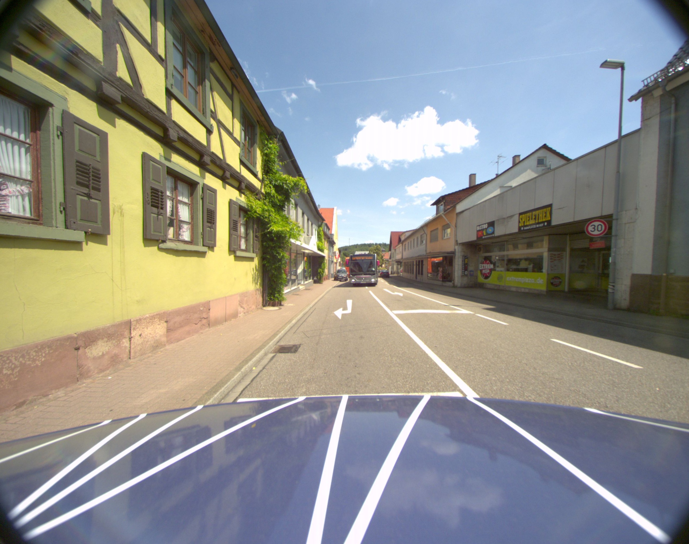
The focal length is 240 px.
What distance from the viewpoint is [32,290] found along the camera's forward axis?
2.59 m

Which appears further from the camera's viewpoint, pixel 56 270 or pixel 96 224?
pixel 96 224

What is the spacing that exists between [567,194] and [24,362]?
15.3 meters

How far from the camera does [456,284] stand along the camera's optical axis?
1993 cm

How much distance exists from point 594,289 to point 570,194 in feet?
20.9

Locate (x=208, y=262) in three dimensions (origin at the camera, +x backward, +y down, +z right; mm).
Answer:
(-5757, -289, -3263)

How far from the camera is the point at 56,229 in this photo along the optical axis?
2.77 metres

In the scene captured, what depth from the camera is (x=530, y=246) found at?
18982mm

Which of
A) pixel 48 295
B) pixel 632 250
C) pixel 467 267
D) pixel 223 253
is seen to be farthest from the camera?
pixel 467 267

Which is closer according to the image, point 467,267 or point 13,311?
point 13,311

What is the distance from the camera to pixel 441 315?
329 inches

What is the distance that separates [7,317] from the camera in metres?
2.41

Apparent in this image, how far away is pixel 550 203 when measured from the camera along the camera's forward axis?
1092 centimetres

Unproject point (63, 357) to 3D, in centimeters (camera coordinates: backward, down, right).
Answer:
(-284, 97, -331)

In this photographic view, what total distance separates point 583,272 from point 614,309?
736cm

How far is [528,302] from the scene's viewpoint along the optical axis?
1128cm

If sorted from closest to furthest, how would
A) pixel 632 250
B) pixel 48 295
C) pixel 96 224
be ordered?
pixel 48 295 → pixel 96 224 → pixel 632 250

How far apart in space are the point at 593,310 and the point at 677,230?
10.8ft

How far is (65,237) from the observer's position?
9.33 ft

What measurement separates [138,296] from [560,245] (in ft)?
55.8

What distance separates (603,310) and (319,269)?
21.4 metres

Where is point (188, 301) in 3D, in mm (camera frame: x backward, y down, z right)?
(-5105, 569, -3310)

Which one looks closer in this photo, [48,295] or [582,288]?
[48,295]
